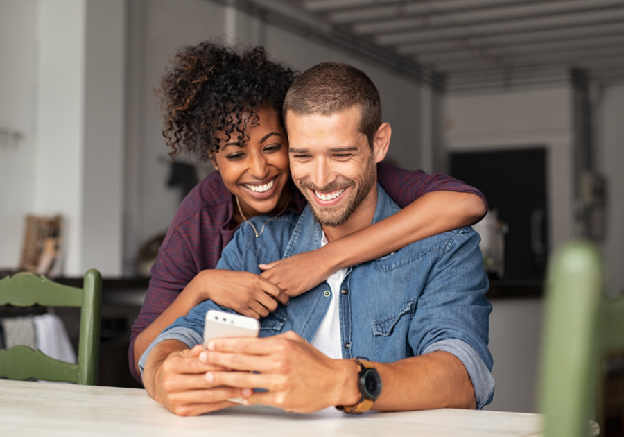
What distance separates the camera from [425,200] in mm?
1525

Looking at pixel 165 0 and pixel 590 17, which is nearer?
pixel 165 0

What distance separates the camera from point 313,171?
148 cm

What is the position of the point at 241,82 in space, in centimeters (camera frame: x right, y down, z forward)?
(-18, -35, 173)

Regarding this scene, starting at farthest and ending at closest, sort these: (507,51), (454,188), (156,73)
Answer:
1. (507,51)
2. (156,73)
3. (454,188)

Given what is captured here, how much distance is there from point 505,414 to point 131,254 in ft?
12.4

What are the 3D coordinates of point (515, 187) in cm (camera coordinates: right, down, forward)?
(240, -36, 805)

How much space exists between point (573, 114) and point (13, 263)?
6206 millimetres

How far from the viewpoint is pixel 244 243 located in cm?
167

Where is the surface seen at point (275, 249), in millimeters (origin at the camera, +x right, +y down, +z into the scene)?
(-90, 76, 1678)

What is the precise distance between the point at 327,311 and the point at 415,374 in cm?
43

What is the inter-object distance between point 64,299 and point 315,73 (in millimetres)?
816

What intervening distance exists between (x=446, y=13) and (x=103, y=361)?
4109mm

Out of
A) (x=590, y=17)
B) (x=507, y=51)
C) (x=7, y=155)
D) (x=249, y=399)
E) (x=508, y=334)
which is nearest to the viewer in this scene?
(x=249, y=399)

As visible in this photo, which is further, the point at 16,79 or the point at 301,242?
the point at 16,79

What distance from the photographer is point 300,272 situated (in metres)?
1.47

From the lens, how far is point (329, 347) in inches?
59.6

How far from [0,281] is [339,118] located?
950 millimetres

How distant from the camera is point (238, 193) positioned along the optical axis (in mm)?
1807

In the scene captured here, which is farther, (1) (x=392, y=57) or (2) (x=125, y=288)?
(1) (x=392, y=57)

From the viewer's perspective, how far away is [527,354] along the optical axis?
10.2 ft

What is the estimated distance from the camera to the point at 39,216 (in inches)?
157

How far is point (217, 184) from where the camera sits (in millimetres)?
2014
